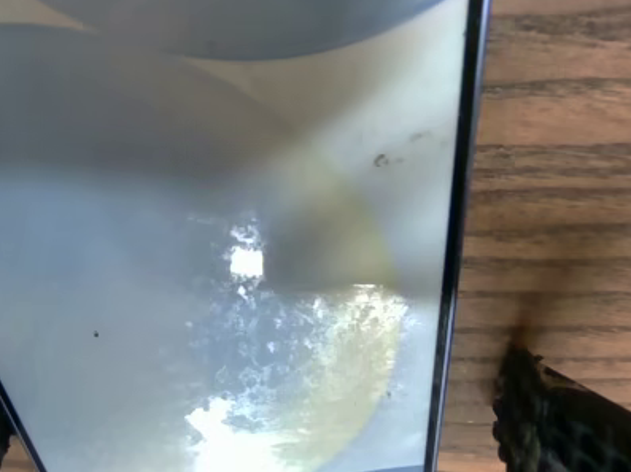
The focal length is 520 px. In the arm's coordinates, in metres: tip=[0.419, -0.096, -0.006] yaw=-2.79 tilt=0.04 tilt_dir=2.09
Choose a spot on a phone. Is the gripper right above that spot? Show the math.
Phone: at (162, 89)
Going straight down, the gripper lands at: (256, 382)
Gap right in the image ≈ -0.011 m
Gap up in the image ≈ 0.058 m
Image right, in the arm's axes = (cos(yaw), sin(yaw)) = (cos(-2.79), sin(-2.79)) = (-0.939, -0.344)
Image up, in the arm's axes = (-sin(yaw), cos(yaw)) = (0.344, -0.939)
Move = gap right · image right + gap up · image up = -0.011 · (-0.939, -0.344) + 0.058 · (0.344, -0.939) = (0.030, -0.051) m
New position = tip + move = (0.419, -0.096) + (0.030, -0.051) = (0.449, -0.147) m
Length of the move = √(0.030² + (-0.051)²) = 0.059 m
Lined up (within 0.02 m)? 0.059 ≥ 0.02, so no
